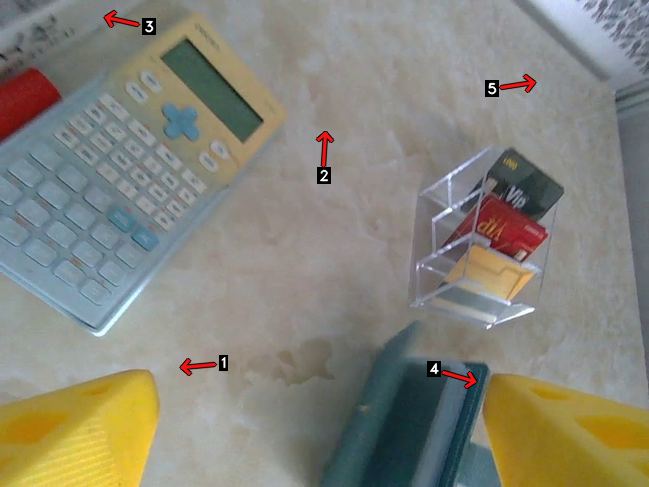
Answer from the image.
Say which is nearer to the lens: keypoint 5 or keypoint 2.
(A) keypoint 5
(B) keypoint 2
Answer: (B) keypoint 2
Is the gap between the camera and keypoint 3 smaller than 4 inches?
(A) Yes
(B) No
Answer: (B) No
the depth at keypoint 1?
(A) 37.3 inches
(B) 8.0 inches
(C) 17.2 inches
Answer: (B) 8.0 inches
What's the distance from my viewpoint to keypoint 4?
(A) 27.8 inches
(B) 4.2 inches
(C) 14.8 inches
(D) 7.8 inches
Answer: (D) 7.8 inches
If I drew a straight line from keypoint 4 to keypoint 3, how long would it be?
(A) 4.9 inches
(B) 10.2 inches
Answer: (B) 10.2 inches
